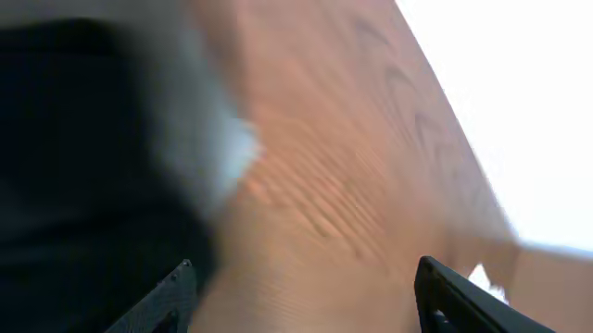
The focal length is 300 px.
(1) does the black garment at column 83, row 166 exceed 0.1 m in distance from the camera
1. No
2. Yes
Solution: 2.
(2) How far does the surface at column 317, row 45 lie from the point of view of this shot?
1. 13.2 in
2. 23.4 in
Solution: 1.
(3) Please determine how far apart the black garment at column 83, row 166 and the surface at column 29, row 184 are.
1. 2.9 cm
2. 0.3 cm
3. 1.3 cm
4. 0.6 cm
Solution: 1.
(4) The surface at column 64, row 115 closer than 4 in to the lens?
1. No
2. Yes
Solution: 1.
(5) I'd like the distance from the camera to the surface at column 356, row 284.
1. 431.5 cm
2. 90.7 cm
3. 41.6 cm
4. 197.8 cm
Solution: 3.
